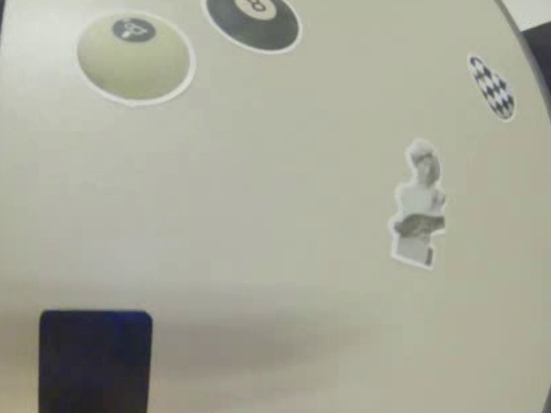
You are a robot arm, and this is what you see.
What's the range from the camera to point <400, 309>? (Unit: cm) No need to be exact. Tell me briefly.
Along the camera's viewing axis, point <400, 309> is 21 centimetres out.
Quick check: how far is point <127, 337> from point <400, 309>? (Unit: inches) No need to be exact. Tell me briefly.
Straight-line distance, point <127, 337> to point <400, 309>: 6 inches.
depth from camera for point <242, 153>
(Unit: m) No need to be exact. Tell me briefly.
Point <242, 153> sits 0.18 metres from the camera.
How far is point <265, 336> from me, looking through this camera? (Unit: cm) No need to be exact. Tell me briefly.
Looking through the camera, point <265, 336> is about 17 centimetres away.
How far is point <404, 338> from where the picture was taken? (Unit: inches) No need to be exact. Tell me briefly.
Point <404, 338> lies at roughly 8 inches from the camera.
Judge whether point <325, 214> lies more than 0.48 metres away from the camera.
No.
